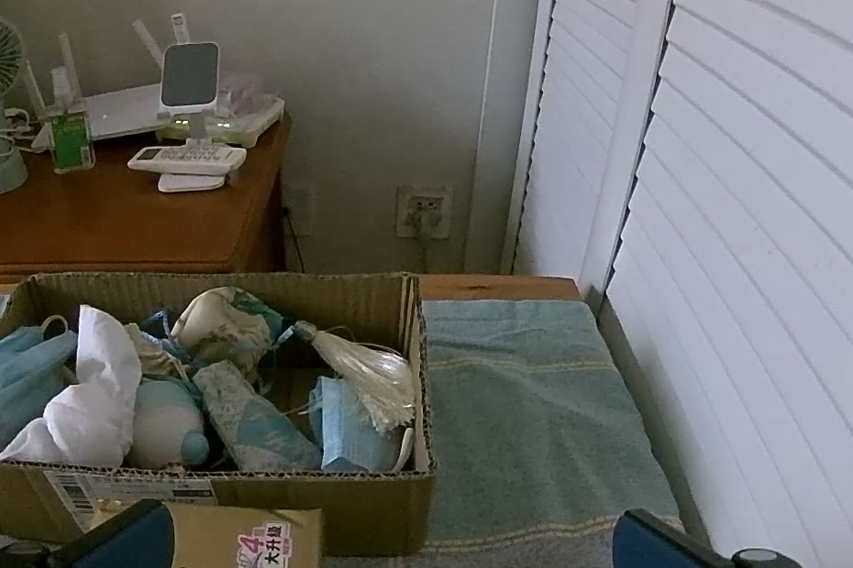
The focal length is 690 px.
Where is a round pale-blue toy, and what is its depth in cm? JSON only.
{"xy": [168, 426], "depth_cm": 31.7}
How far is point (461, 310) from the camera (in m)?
0.46
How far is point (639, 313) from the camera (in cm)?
44.7
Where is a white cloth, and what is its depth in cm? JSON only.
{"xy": [90, 403], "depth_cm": 27.8}
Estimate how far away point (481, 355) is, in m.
0.42
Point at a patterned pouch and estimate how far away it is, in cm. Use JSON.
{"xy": [255, 421], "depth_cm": 32.5}
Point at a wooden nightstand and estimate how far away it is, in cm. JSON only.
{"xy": [99, 229], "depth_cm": 64.3}
